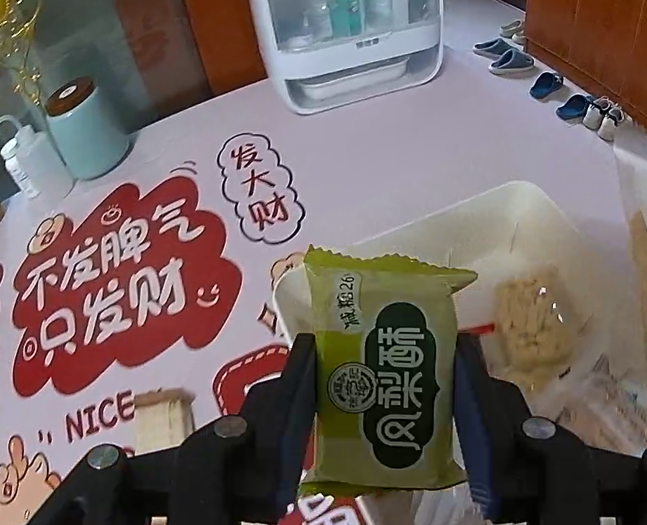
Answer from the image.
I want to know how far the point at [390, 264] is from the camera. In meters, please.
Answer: About 0.116 meters
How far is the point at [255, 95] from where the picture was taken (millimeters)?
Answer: About 665 millimeters
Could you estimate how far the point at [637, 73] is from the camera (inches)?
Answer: About 53.2 inches
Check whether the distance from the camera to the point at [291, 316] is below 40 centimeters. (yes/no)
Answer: Yes
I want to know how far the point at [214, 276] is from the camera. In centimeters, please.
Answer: About 45.7 centimeters
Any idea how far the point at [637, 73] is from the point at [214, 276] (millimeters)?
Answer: About 1882 millimeters
